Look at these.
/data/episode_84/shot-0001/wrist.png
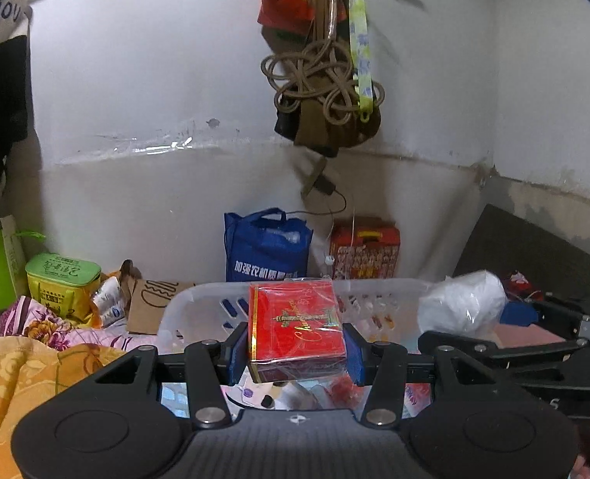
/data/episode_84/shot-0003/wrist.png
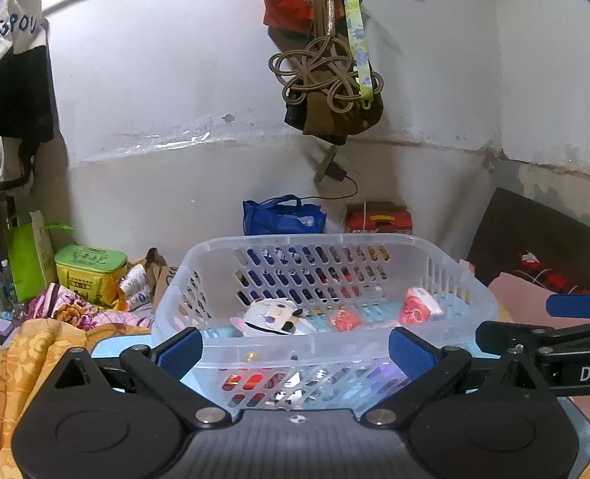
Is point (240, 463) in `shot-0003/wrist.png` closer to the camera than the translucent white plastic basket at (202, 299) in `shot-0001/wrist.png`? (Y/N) Y.
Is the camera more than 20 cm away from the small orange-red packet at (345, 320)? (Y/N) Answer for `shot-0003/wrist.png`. Y.
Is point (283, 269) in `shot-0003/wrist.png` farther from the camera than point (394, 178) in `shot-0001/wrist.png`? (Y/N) N.
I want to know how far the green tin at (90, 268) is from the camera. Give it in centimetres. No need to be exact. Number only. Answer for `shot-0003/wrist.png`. 77
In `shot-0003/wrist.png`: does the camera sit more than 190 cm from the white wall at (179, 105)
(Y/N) N.
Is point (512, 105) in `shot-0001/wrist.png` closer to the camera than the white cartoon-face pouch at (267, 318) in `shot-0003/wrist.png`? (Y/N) N.
